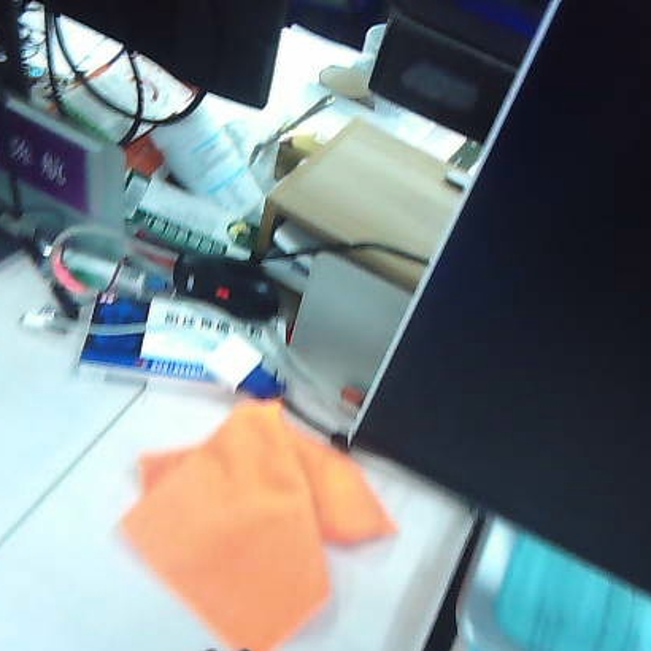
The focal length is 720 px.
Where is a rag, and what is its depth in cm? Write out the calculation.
Pixel: (251, 532)
Opposite edges: (172, 593), (323, 441)
Size in the image = √((323 - 172)² + (593 - 441)²) = 214 px
Actual size ≈ 18.7 cm
Depth = focal length × actual size / size in the image = 720 × 18.7 / 214 = 62.9 cm
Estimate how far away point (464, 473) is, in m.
0.438
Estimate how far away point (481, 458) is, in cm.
42.3
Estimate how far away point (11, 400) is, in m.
0.653
